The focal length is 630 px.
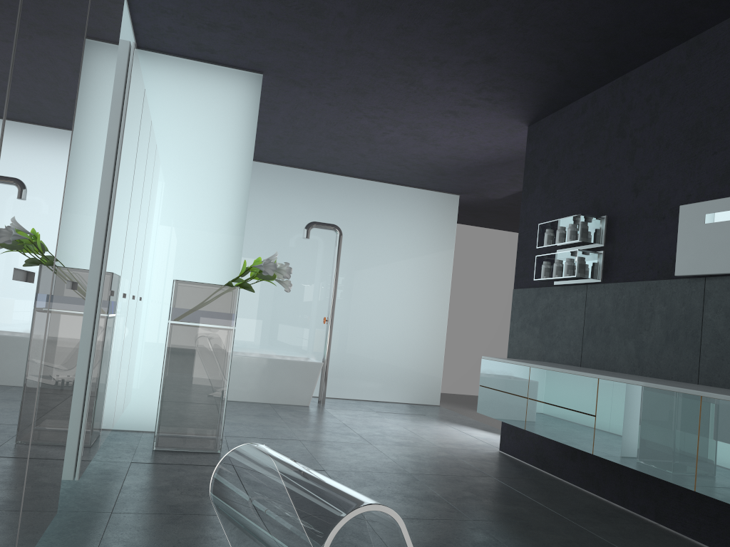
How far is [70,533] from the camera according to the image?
11.0 ft

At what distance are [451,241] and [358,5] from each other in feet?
21.7

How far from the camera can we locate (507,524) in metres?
4.34

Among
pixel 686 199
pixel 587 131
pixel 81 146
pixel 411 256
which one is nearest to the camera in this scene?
pixel 81 146

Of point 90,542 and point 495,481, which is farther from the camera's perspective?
point 495,481

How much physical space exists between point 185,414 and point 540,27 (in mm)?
4412

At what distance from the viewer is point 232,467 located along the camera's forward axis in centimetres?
175

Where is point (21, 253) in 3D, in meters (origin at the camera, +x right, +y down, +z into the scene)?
(-0.87, -0.09, 1.61)

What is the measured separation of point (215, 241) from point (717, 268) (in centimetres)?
448

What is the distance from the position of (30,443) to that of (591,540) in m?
3.58

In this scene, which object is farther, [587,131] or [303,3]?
[587,131]

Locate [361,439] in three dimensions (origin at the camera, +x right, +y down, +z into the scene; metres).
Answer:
(-0.04, 1.70, 7.06)

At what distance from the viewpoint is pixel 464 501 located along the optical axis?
485 cm

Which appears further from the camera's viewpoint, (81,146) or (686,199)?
(686,199)

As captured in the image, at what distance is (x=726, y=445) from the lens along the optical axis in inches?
132

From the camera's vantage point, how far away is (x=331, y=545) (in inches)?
71.7

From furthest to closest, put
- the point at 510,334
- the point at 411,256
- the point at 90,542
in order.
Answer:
the point at 411,256 → the point at 510,334 → the point at 90,542

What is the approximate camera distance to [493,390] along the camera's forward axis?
233 inches

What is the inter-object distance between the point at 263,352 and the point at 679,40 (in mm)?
6567

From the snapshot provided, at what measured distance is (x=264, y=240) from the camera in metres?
10.4

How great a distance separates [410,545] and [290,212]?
30.8 ft

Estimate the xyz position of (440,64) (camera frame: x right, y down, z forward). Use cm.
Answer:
(71, -211, 597)

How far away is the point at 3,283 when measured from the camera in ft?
4.88
